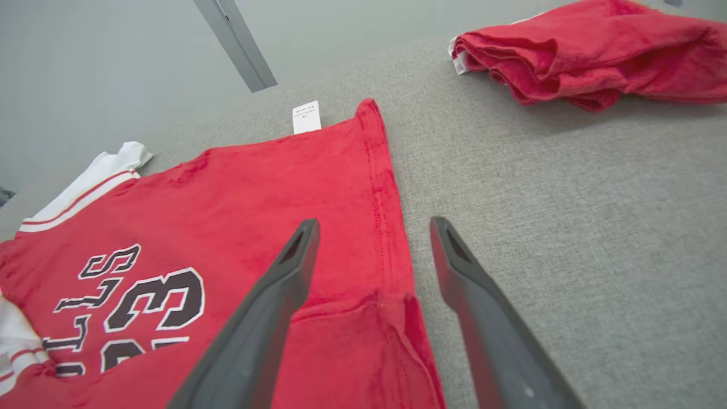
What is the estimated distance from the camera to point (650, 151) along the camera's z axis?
0.560ft

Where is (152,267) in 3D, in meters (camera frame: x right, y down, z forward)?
(-0.165, 0.051, 0.215)

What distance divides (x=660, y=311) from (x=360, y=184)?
0.177m

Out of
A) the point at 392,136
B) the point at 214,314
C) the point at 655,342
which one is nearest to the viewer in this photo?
the point at 655,342

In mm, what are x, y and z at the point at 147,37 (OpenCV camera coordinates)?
(-474, -363, 591)

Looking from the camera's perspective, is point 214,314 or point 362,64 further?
point 362,64

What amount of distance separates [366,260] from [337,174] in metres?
0.082

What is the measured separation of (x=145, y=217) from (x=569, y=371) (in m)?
0.325

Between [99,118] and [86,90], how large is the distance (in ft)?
0.272

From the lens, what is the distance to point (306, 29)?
23.74 inches

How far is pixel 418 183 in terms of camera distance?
0.200 m

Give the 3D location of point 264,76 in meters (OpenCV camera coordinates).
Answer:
(-0.241, -0.307, 0.678)

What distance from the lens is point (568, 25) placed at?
6.87 inches

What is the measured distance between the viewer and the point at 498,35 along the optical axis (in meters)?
0.199

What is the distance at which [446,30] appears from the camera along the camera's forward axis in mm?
619

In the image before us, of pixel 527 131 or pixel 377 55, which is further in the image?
pixel 377 55

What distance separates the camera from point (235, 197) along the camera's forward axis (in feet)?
0.767

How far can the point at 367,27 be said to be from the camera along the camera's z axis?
608 millimetres

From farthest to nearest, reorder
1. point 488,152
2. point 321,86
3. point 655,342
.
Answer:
point 321,86, point 488,152, point 655,342

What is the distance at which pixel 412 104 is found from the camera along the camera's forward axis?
25.8cm

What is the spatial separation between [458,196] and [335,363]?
124 millimetres

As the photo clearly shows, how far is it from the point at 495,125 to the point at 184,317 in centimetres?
25.8

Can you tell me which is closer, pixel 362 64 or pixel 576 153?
pixel 576 153
